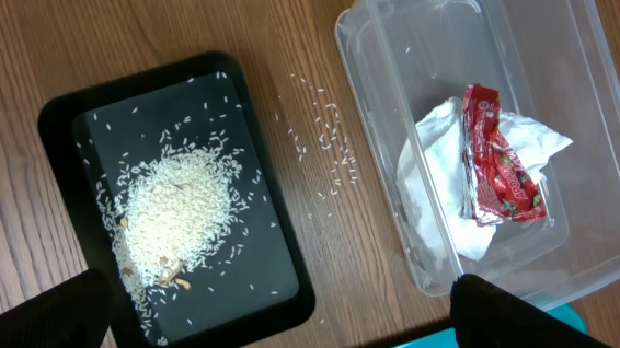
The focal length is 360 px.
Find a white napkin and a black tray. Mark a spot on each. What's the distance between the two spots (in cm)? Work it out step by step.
White napkin: at (537, 141), depth ≈ 34.4 cm
Black tray: at (215, 321), depth ≈ 36.7 cm
Offset in the image plane ≈ 36.8 cm
Depth offset = 36.7 - 34.4 = 2.3 cm
Straight-line distance = √(offset in the image plane² + depth offset²) = √(36.8² + 2.3²) = 36.9 cm
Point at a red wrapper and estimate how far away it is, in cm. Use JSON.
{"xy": [503, 196], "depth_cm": 33.2}
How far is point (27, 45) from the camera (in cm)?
34.3
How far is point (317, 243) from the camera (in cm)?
37.9
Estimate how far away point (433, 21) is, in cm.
38.2
